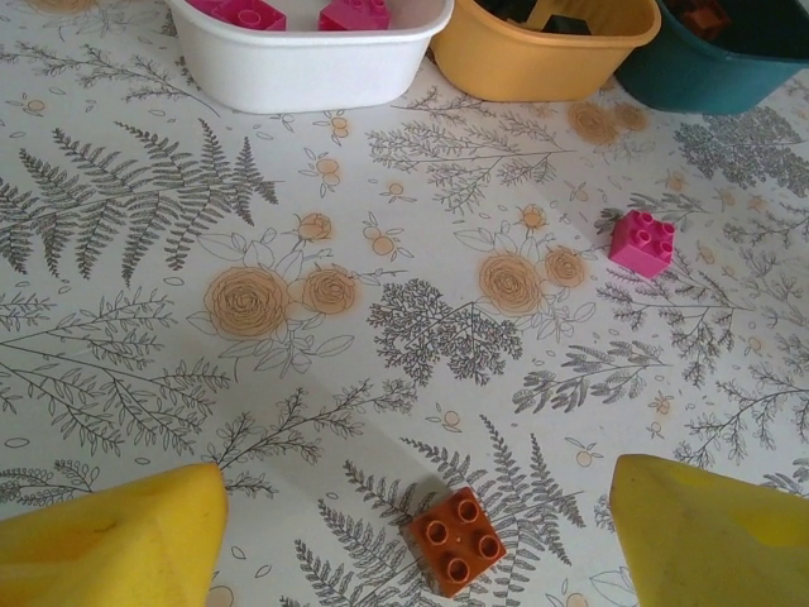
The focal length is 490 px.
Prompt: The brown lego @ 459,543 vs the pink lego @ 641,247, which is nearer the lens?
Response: the brown lego

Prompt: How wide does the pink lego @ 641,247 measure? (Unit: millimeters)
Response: roughly 38 mm

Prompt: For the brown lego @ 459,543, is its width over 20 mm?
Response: yes

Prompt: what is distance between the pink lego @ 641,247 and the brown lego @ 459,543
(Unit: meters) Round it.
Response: roughly 0.21 m

